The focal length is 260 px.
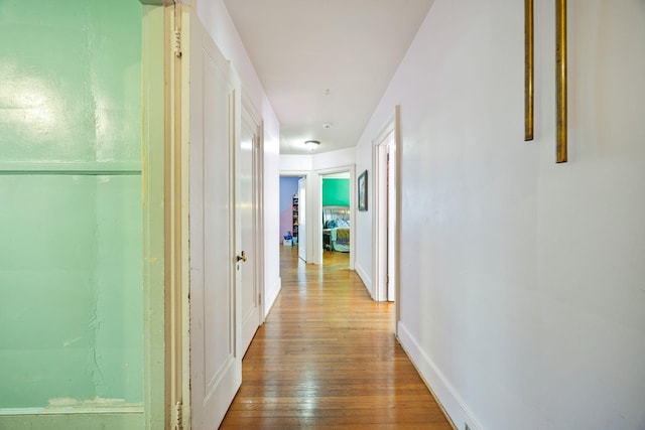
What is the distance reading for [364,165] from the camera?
439 centimetres

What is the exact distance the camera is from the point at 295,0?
163cm

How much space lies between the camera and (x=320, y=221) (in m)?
5.77

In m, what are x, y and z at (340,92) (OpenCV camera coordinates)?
(0.20, -1.38, 2.92)

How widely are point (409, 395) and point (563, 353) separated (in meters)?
1.15

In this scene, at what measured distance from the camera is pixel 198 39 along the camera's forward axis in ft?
3.89

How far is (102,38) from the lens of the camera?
49.8 inches

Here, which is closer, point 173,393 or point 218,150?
point 173,393

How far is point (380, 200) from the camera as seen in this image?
359 cm

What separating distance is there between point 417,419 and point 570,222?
4.44 ft

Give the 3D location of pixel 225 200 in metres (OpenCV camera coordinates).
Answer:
(-0.58, -0.08, 1.54)

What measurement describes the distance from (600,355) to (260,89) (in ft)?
9.87

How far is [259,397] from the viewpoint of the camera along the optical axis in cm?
166

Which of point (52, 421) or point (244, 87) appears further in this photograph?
point (244, 87)

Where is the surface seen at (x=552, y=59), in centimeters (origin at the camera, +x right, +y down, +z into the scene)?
(73, -49, 82)

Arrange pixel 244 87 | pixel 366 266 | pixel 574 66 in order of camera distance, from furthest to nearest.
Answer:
pixel 366 266, pixel 244 87, pixel 574 66

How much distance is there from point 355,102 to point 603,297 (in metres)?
3.00

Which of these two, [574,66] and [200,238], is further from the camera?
[200,238]

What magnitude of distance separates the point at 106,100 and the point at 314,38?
57.5 inches

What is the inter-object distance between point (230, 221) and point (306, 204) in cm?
430

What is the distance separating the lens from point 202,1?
138 cm

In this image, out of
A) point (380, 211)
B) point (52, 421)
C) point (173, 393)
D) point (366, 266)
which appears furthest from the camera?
point (366, 266)

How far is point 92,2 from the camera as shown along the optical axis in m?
1.25
